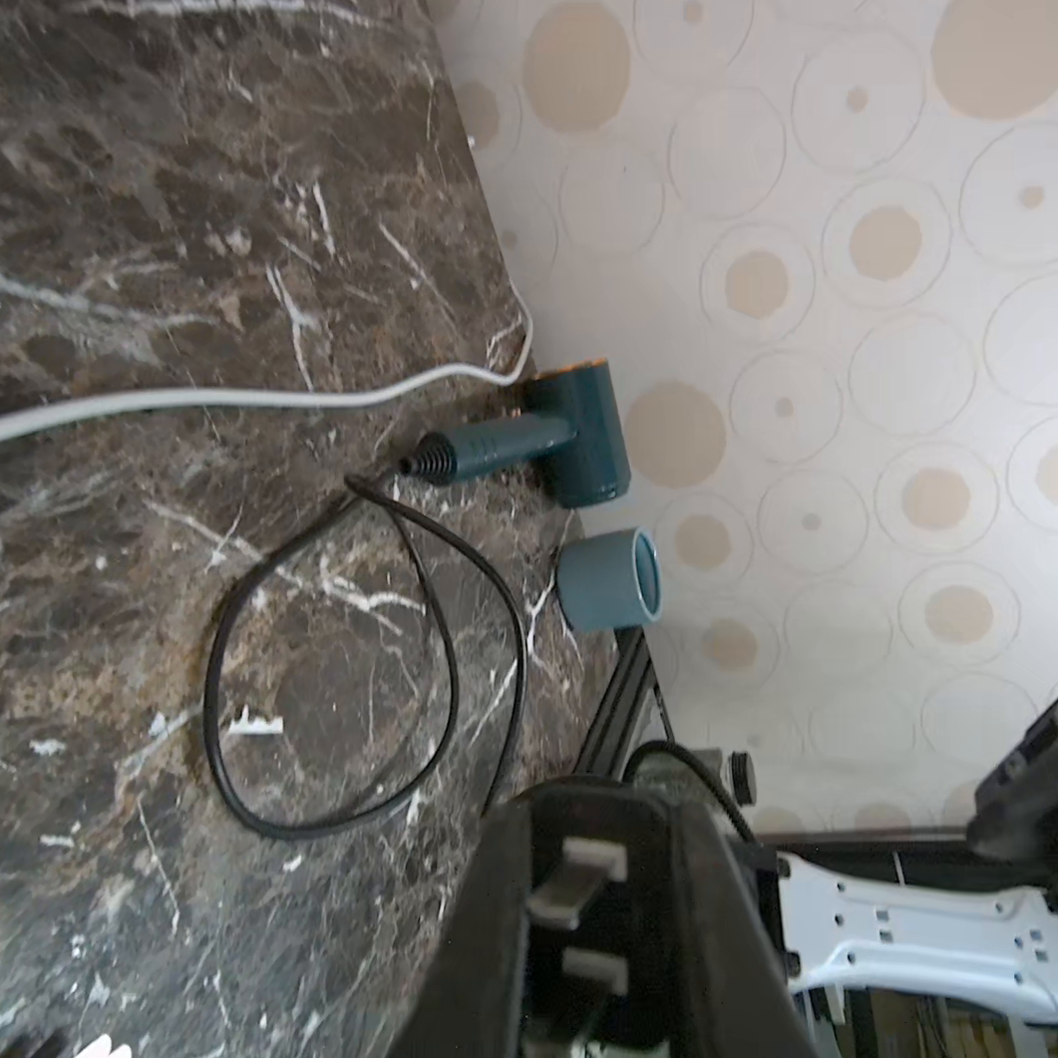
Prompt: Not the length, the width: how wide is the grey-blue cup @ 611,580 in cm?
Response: 9.0

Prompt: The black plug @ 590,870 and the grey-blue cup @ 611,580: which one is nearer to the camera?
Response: black plug

